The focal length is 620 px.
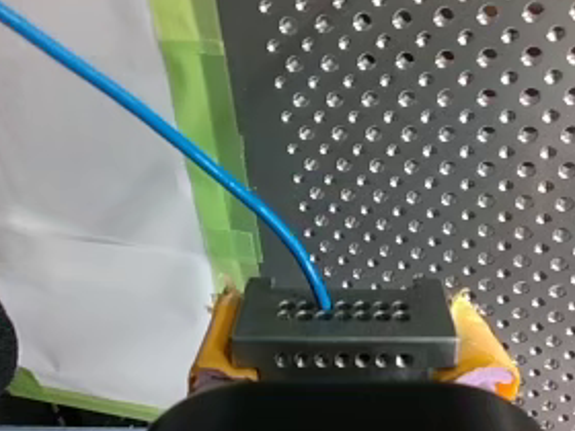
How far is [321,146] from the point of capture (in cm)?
35.6

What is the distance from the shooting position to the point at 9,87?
1.427 ft

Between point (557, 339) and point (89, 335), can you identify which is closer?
point (557, 339)

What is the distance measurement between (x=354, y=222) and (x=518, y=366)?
14.6cm

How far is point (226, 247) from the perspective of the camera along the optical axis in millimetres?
429

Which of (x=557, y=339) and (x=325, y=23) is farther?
(x=557, y=339)

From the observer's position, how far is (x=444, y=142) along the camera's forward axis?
0.326 m

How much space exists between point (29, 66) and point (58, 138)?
2.02 inches

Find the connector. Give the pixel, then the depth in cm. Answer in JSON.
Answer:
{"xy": [343, 329], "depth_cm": 11.4}

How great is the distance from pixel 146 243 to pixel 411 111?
0.231 m

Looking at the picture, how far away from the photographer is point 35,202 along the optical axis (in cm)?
49.7

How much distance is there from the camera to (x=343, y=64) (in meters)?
0.323

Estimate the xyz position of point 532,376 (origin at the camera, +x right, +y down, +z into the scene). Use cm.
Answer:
(16.2, 10.6, 39.5)

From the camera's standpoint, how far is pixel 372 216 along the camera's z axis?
0.370 m

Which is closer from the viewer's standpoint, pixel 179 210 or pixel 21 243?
pixel 179 210

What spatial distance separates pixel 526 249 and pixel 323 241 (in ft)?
0.408

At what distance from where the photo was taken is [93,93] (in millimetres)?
404

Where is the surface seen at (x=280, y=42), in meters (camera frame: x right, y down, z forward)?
(-0.004, -0.091, 0.329)
